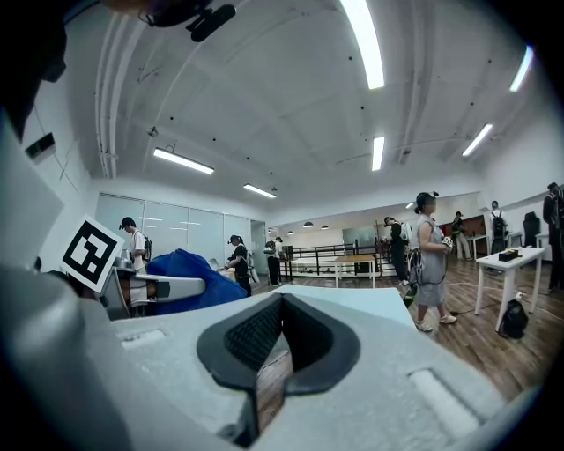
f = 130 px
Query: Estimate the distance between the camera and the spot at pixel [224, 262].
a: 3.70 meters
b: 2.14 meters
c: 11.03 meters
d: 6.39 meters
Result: a
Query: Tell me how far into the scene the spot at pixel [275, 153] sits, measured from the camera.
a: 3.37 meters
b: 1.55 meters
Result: a
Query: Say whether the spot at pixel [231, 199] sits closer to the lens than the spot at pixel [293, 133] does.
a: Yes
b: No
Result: b
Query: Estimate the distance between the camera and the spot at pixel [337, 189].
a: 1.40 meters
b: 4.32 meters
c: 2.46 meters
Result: b
